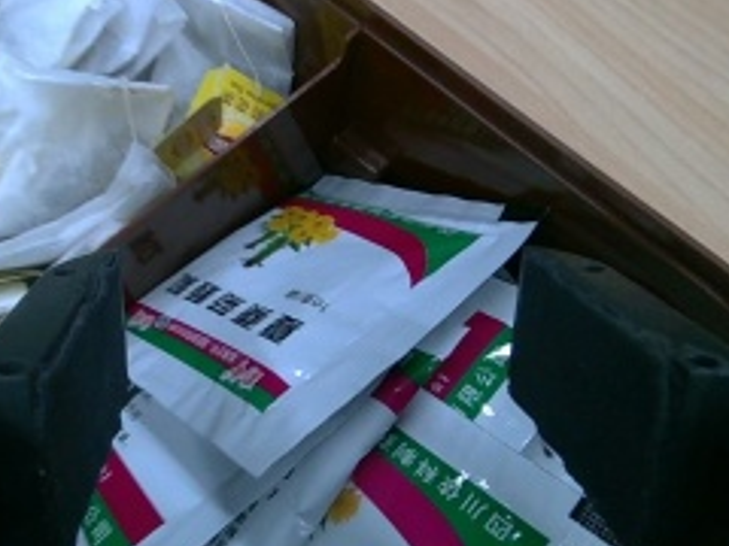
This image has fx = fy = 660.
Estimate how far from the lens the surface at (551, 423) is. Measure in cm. 9.6
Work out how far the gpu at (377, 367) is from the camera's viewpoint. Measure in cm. no gpu visible
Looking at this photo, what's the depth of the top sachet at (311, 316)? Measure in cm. 13.7
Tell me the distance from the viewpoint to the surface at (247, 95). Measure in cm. 16.9
